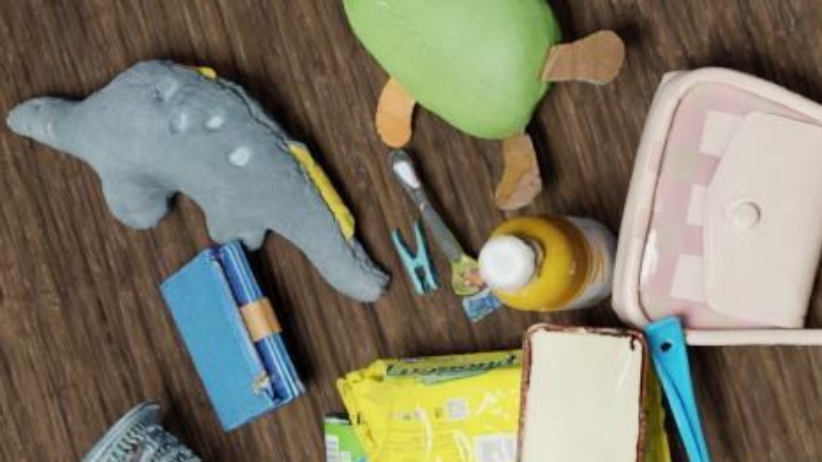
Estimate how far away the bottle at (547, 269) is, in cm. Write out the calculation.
Opposite edges: (478, 263), (614, 263)
Actual size parallel to the image plane ≈ 9.5 cm
Size in the image = 614 - 478 = 136 px
Focal length ≈ 1620 px
Depth = focal length · actual size / size in the image = 1620 · 9.5 / 136 = 113.2 cm
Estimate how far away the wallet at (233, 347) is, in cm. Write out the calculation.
Opposite edges: (195, 256), (268, 413)
Actual size parallel to the image plane ≈ 13.7 cm
Size in the image = √((268 - 195)² + (413 - 256)²) = 173 px
Depth = focal length · actual size / size in the image = 1620 · 13.7 / 173 = 128.3 cm
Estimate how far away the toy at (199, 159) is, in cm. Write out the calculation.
Opposite edges: (7, 115), (354, 226)
Actual size parallel to the image plane ≈ 28.4 cm
Size in the image = √((354 - 7)² + (226 - 115)²) = 364 px
Depth = focal length · actual size / size in the image = 1620 · 28.4 / 364 = 126.4 cm
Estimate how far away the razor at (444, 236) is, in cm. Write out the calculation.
Opposite edges: (391, 153), (488, 315)
Actual size parallel to the image plane ≈ 14.4 cm
Size in the image = √((488 - 391)² + (315 - 153)²) = 189 px
Depth = focal length · actual size / size in the image = 1620 · 14.4 / 189 = 123.4 cm
